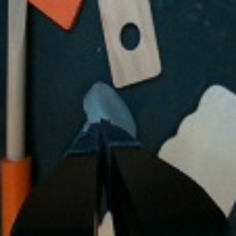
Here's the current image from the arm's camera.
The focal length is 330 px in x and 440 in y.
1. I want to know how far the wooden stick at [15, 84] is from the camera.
20.6 cm
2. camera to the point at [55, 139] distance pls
21.8 cm
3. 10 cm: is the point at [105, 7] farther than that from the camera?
yes
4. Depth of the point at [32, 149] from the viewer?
22.2 cm
